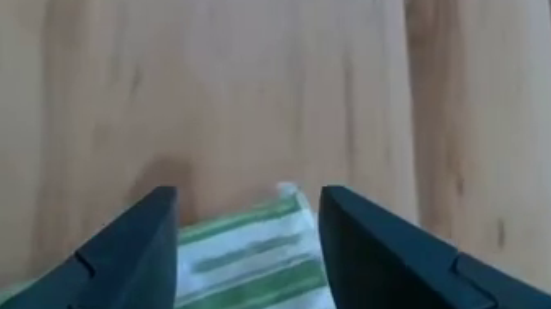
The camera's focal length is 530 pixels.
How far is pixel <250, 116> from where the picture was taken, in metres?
0.140
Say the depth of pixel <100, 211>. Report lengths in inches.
5.1
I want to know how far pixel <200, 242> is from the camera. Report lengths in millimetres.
132
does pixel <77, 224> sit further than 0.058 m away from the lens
Yes.
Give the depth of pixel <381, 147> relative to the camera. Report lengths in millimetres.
146
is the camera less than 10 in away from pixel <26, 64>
Yes.
